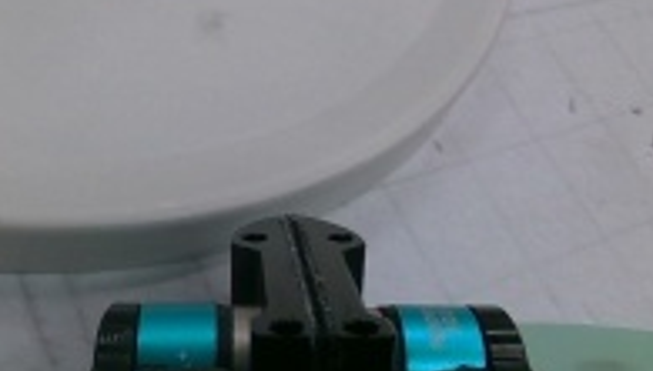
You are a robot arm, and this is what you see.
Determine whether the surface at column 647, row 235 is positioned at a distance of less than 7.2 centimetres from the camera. No.
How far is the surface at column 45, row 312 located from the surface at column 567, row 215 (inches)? roughly 3.9 inches
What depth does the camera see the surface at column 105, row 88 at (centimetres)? It's about 11.1 centimetres away.
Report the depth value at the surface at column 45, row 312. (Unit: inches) 3.9 inches from the camera.
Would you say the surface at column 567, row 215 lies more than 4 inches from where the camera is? Yes.
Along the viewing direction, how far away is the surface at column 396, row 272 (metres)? Somewhere near 0.126 metres.
